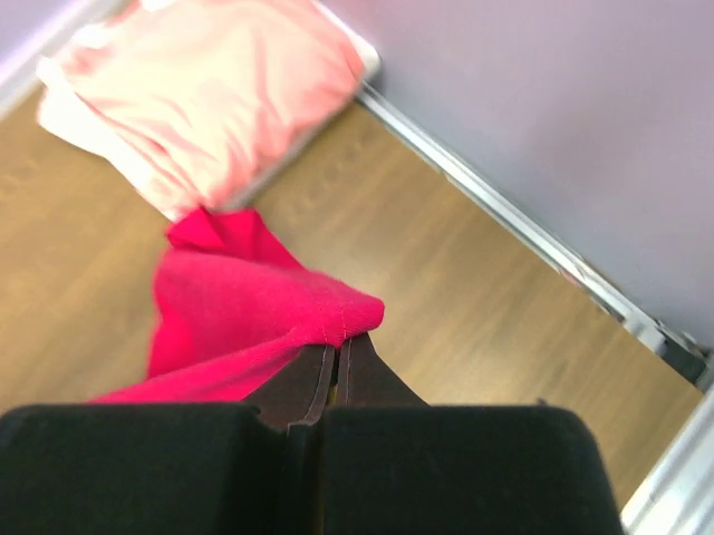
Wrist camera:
Operator: What depth does the camera see pixel (259, 83) at? (Unit: centimetres)
Robot: 37.7 cm.
Operator: Need depth of pixel (676, 490) from the camera. (Unit: centimetres)
Robot: 39.7 cm.
Operator: From the camera, how far is pixel (520, 239)? (Unit: centimetres)
Robot: 43.0 cm.
Operator: How far into the scene is pixel (499, 356), counting from the camera? (Unit: centimetres)
Robot: 41.1 cm.
Operator: What's the camera's distance to pixel (252, 27)? (Unit: centimetres)
Robot: 38.0 cm.
Operator: how far away is pixel (252, 27) from pixel (503, 496)
(Unit: centimetres)
Robot: 43.0 cm.
Operator: So is pixel (117, 177) further from the camera than 60 cm, would you say? (yes/no)
Robot: No.
